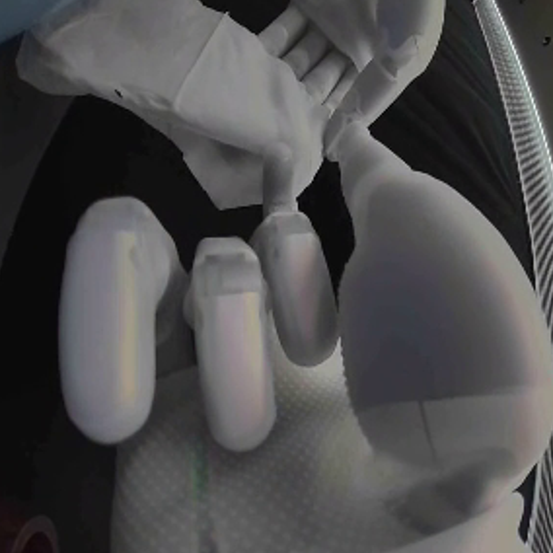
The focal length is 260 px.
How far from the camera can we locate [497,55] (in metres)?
1.15

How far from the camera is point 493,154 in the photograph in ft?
3.03

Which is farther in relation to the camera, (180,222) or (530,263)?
(530,263)

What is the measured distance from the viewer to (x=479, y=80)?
1.05m

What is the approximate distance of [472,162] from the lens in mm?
867

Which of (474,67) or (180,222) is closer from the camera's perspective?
(180,222)

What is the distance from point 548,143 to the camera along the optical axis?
823mm

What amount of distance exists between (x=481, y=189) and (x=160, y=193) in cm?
116.2

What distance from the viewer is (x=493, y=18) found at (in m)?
1.19

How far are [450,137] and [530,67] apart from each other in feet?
3.53

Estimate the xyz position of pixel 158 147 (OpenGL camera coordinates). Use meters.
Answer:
(-0.260, 0.207, -0.511)

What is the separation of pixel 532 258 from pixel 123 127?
155.9cm

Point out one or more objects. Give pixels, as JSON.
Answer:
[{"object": "mask", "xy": [172, 69]}]

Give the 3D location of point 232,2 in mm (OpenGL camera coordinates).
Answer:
(-179, 669, -640)

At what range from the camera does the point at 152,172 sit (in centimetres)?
50.1

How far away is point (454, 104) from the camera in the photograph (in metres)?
0.92

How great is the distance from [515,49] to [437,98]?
1167mm
